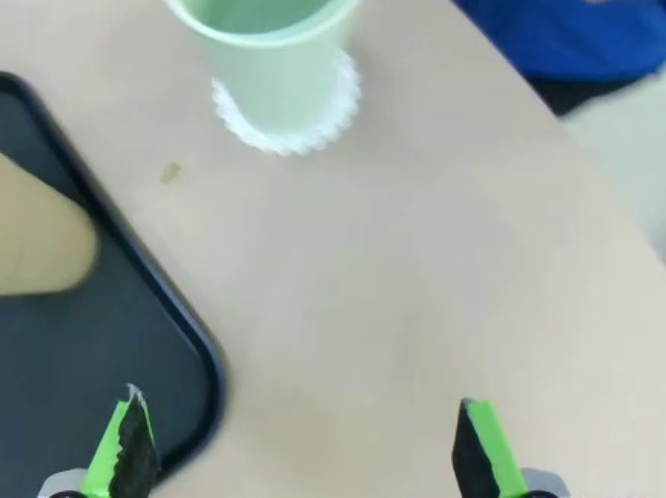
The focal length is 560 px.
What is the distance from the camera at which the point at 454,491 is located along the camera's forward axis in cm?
34.6

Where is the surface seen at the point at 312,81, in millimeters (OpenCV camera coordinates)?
(-10, -85, 273)

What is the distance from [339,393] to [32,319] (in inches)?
8.55

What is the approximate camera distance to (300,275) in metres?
0.360

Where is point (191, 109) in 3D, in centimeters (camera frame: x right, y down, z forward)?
(-9.8, -9.8, 37.0)

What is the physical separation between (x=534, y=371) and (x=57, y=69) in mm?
409

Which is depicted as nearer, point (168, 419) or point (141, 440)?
point (141, 440)

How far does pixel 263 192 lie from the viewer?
1.199 ft

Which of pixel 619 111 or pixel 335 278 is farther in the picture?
pixel 619 111

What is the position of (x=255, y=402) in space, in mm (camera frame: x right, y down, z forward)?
(-50, 100, 350)

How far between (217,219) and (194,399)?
0.119 meters

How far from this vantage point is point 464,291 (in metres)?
0.361

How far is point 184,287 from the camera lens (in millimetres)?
357

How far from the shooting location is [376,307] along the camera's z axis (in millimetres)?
358

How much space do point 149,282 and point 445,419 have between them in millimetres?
215

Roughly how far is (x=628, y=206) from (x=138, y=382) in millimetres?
1294

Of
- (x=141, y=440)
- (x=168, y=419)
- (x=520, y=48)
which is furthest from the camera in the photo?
(x=520, y=48)

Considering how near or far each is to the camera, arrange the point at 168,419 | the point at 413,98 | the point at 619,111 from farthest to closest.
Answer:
the point at 619,111 > the point at 413,98 > the point at 168,419

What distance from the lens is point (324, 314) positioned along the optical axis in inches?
14.05

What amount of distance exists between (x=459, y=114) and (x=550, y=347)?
0.564 ft

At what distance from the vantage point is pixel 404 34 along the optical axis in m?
0.381

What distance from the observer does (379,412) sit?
1.151ft

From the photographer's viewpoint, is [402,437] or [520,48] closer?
[402,437]
